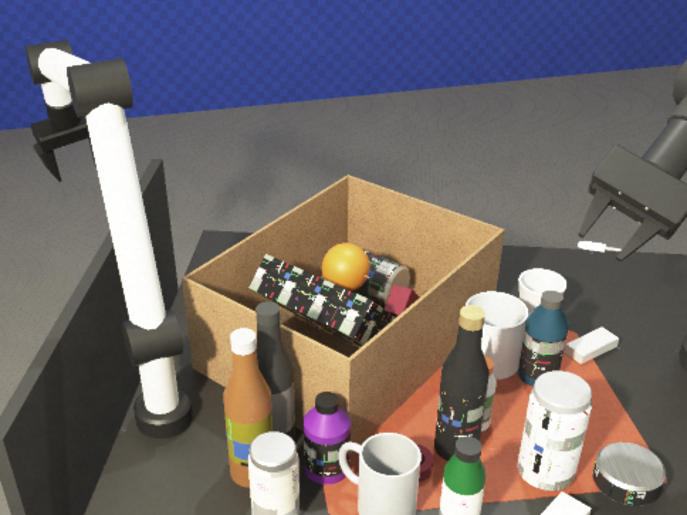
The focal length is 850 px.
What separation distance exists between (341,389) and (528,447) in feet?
0.815

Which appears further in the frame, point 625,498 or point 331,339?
point 331,339

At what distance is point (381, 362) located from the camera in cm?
114.1

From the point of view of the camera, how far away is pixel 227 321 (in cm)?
119.2

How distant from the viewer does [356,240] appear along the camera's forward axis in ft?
5.037

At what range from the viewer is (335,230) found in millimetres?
1506

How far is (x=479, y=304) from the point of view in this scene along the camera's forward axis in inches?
52.18

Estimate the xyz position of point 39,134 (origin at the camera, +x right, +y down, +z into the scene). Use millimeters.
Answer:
(-518, -210, 1430)

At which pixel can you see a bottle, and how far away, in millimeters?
(244,405), 1033 millimeters

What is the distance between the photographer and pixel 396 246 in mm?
1482

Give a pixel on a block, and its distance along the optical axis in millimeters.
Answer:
(591, 345), 1341 millimeters

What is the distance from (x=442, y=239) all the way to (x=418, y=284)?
114mm

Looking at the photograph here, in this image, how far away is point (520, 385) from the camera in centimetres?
128.9

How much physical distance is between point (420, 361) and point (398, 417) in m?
0.089

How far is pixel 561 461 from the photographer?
108.1cm

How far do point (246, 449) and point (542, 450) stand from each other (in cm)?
37.2

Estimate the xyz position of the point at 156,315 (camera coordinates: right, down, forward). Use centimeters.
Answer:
(-24.5, 7.6, 110.5)
